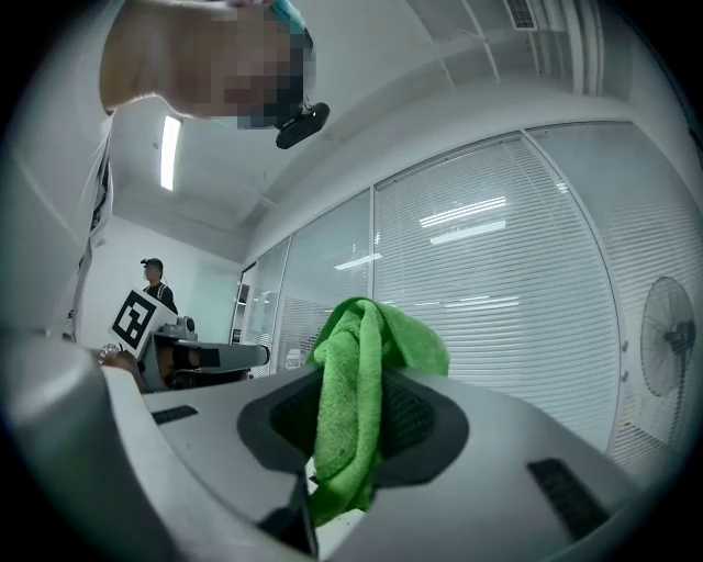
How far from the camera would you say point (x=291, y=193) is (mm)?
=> Point (x=291, y=193) is at a depth of 2274 mm.
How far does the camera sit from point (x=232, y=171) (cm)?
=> The distance from the camera to point (x=232, y=171) is 197.4 cm.
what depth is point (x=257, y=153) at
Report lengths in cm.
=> The range from the camera to point (x=257, y=153) is 176.0 cm.
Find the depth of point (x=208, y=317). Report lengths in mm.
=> The depth of point (x=208, y=317) is 2428 mm.
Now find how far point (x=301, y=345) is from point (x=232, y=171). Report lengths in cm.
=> The distance from point (x=232, y=171) to point (x=301, y=345) is 275.7 cm.
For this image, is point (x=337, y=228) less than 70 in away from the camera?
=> Yes
